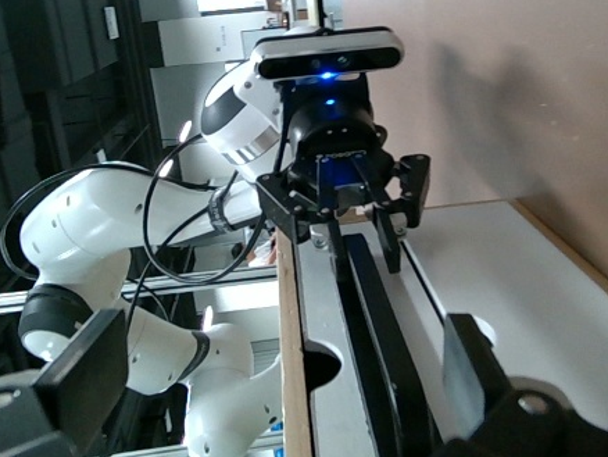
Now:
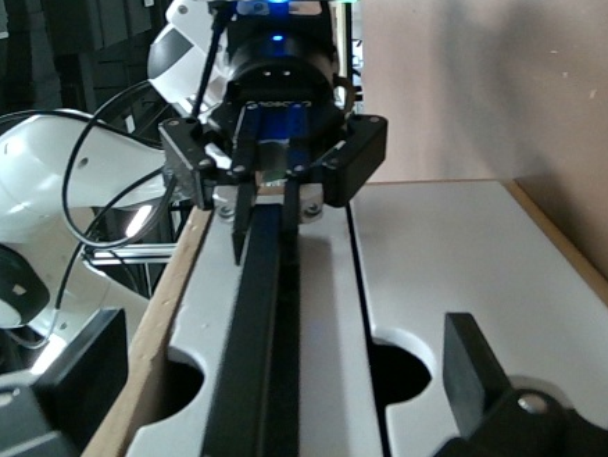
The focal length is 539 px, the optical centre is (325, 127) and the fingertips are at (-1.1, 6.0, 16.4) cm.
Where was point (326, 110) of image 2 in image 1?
[377, 154]
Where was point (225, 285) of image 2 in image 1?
[329, 295]
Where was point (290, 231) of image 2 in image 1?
[387, 251]
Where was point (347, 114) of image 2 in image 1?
[394, 156]
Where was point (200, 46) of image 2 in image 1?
[256, 106]
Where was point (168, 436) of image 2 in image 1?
[335, 393]
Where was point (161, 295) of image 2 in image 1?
[285, 306]
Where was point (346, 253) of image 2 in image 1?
[407, 266]
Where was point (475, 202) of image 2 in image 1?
[492, 219]
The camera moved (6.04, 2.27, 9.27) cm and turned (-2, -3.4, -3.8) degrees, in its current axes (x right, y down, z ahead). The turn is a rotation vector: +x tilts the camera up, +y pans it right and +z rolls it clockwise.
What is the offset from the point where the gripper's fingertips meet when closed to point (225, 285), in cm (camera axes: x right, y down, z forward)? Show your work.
In image 1: (329, 295)
Lens distortion: small
With the camera's turn undone = (329, 295) rotated by (2, 3.4, 3.8) degrees = (350, 276)
Parallax in x = 350 − 225 = 125 px
Pixels from centre = 350 − 325 = 25 px
Depth = (focal length × move right − pixels from centre × move ahead) / parallax = (539 × 6.04 − 25 × 9.27) / 125 = (3255.56 − 231.75) / 125 = 3023.81 / 125 = 24.2 cm
Right of the camera = (x − centre x) × depth / focal length = (225 − 325) × 24.2 / 539 = -4.5 cm
Down from the camera = (y − centre y) × depth / focal length = (285 − 127) × 24.2 / 539 = 7.1 cm
Offset = (right, down, depth) − fingertips = (-4.5, 7.1, 24.2) − (-1.1, 6.0, 16.4) = (-3.4, 1.1, 7.8) cm
Would closing now pinch that exact spot? no
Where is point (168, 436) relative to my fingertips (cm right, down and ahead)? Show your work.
In image 1: (335, 393)
Lens distortion: small
With the camera's turn undone = (335, 393) rotated by (2, 3.4, 3.8) degrees = (350, 372)
Parallax in x = 350 − 168 = 182 px
Pixels from centre = 350 − 325 = 25 px
Depth = (focal length × move right − pixels from centre × move ahead) / parallax = (539 × 6.04 − 25 × 9.27) / 182 = (3255.56 − 231.75) / 182 = 3023.81 / 182 = 16.6 cm
Right of the camera = (x − centre x) × depth / focal length = (168 − 325) × 16.6 / 539 = -4.8 cm
Down from the camera = (y − centre y) × depth / focal length = (436 − 127) × 16.6 / 539 = 9.5 cm
Offset = (right, down, depth) − fingertips = (-4.8, 9.5, 16.6) − (-1.1, 6.0, 16.4) = (-3.7, 3.5, 0.2) cm
Would closing now pinch that exact spot? no
